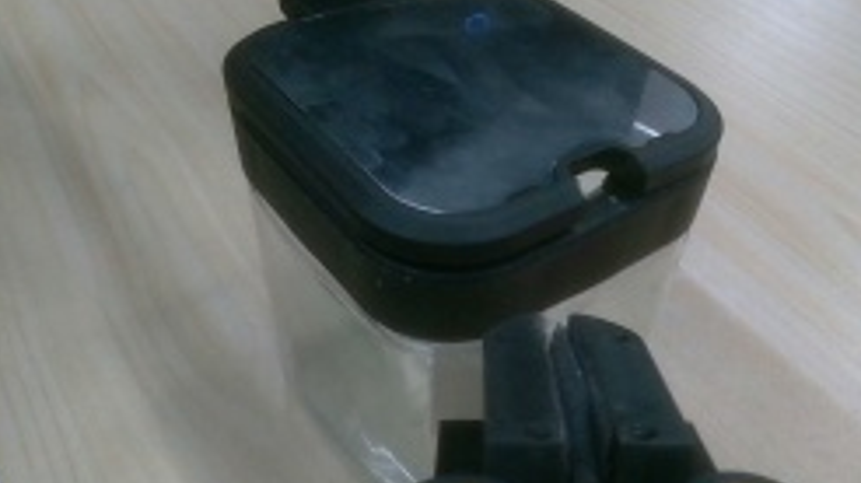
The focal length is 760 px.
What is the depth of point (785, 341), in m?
0.222
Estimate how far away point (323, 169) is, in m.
0.117
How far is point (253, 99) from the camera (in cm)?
12.8
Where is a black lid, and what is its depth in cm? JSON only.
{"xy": [432, 103], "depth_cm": 12.8}
